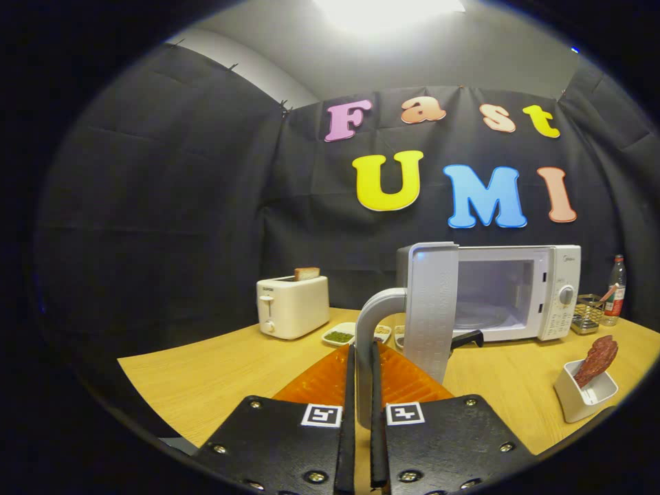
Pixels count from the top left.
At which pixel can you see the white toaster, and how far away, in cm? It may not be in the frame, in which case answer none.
(291, 306), 51.0 centimeters
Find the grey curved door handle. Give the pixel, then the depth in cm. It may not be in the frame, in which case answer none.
(372, 313), 12.3 centimeters
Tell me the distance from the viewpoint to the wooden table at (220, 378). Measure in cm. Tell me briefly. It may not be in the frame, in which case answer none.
The wooden table at (220, 378) is at a depth of 30.3 centimeters.
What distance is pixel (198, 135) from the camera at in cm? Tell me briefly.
Pixel (198, 135) appears at a camera distance of 74.1 centimeters.
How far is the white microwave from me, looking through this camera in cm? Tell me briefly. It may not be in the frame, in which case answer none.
The distance from the camera to the white microwave is 25.3 centimeters.
